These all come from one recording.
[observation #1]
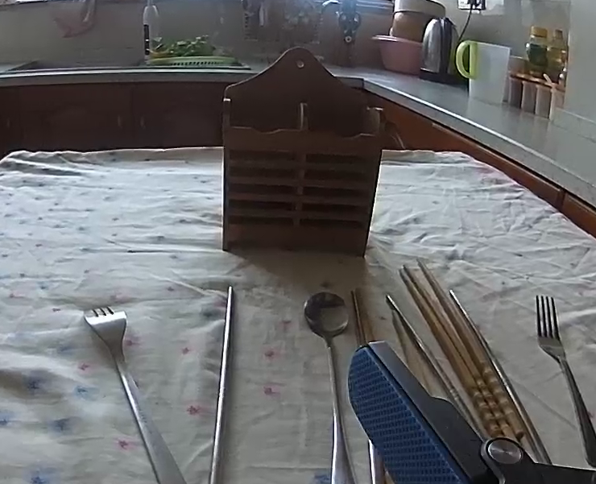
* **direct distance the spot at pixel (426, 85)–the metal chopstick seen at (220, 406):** 140.4 cm
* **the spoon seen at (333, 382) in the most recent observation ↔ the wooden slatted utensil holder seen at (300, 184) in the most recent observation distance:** 19.7 cm
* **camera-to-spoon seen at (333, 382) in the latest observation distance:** 31.1 cm
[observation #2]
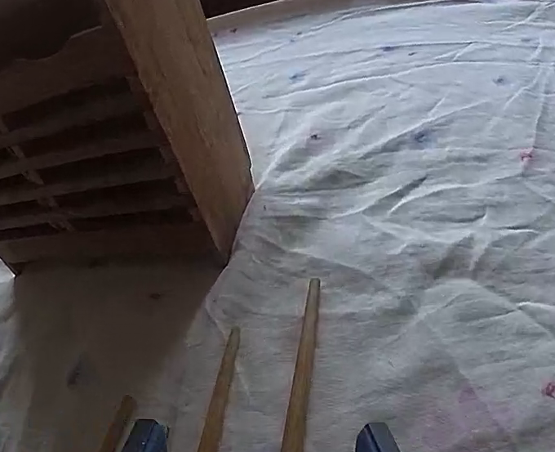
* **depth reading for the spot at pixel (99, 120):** 17.8 cm
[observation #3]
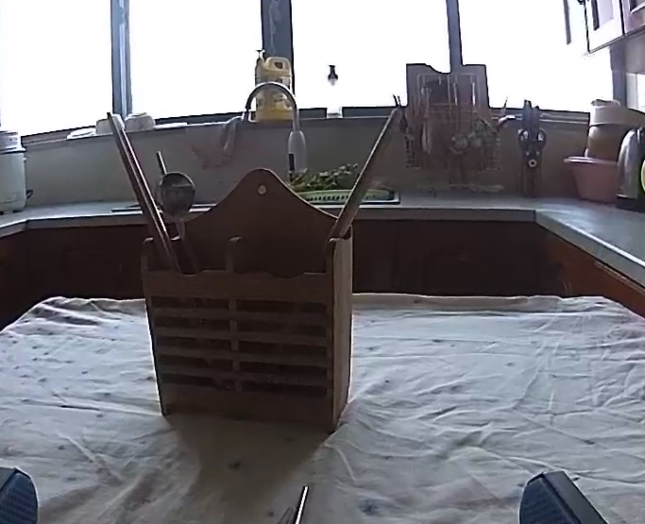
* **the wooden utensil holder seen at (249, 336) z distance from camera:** 40.9 cm
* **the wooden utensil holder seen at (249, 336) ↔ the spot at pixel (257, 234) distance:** 8.9 cm
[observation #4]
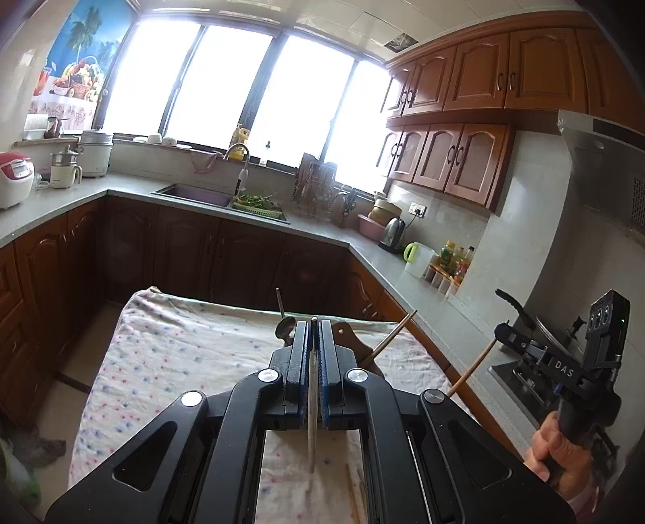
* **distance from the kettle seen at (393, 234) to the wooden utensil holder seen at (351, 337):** 127.7 cm
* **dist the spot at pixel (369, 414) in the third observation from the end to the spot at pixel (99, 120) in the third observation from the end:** 14.2 cm
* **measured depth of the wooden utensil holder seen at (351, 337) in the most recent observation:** 35.3 cm
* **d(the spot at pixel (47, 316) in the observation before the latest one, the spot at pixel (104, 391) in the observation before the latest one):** 28.6 cm
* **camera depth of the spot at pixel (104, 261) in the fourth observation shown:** 109.5 cm
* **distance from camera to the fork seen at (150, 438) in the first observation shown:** 24.4 cm
